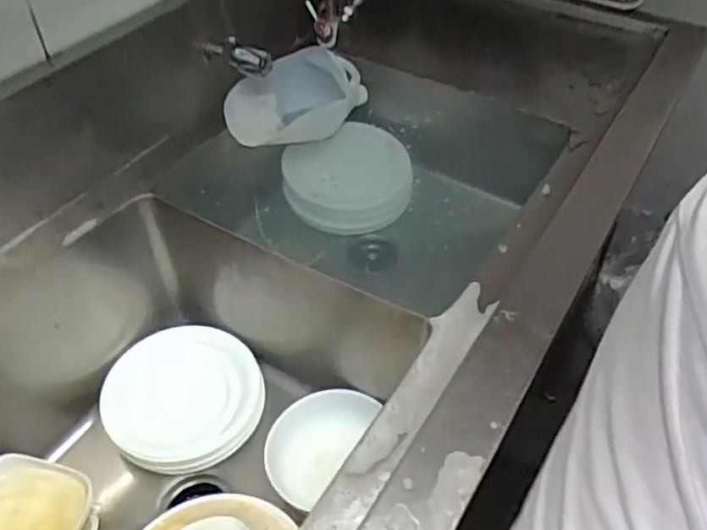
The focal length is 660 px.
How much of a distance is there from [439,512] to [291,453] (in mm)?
438

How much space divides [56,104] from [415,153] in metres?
0.601

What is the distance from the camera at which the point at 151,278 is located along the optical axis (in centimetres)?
114.4

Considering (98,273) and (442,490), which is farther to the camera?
(98,273)

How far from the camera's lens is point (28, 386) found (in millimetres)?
1044

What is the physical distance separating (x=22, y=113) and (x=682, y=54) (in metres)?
1.141

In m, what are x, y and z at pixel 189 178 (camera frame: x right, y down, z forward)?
(-0.253, -0.134, 1.030)

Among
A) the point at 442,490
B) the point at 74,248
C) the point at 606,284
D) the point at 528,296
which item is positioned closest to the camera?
the point at 442,490

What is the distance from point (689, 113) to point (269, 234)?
940mm

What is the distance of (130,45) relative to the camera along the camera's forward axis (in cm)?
99.9

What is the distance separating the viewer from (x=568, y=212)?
0.906 m

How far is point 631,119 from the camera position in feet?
3.491

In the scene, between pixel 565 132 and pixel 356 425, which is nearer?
pixel 356 425

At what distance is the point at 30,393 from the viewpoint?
105.7cm

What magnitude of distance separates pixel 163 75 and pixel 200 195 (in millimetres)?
215

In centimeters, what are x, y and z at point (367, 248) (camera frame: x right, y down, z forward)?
(2.6, -2.9, 115.4)

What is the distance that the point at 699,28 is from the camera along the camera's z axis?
1.280 meters

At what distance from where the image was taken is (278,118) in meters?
1.128

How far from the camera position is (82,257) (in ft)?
3.282

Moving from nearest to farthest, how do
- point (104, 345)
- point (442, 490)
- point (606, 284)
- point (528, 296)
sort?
point (442, 490) → point (528, 296) → point (104, 345) → point (606, 284)

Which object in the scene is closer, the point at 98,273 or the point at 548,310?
the point at 548,310

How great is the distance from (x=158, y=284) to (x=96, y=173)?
25.6cm

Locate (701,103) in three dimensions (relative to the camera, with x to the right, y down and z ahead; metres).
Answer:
(0.748, -0.347, 1.371)
